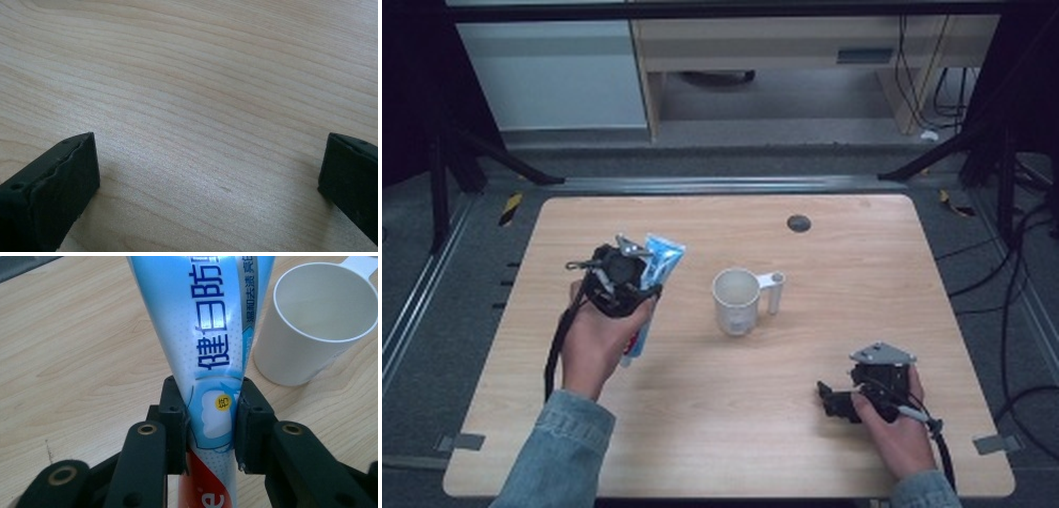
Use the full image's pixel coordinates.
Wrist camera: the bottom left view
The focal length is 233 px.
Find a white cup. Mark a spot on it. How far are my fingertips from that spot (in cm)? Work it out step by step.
Where the fingertips would meet: pixel (202, 395), depth ~ 11.4 cm
White cup: pixel (318, 320), depth ~ 22.8 cm
Forward = object depth - fingertip depth = 22.8 - 11.4 = 11.4 cm
Right of the fingertips ~ 12.5 cm
Down from the fingertips ~ -6.6 cm
Distance = sqrt(forward**2 + right**2 + down**2) = sqrt(11.4**2 + 12.5**2 + (-6.6)**2) = 18.2 cm
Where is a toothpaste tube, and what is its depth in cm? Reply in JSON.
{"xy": [207, 332], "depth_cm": 7.7}
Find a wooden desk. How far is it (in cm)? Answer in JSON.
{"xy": [63, 358], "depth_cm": 28.3}
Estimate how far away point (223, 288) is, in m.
0.074
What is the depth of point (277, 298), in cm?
19.8
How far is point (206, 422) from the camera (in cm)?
8.6
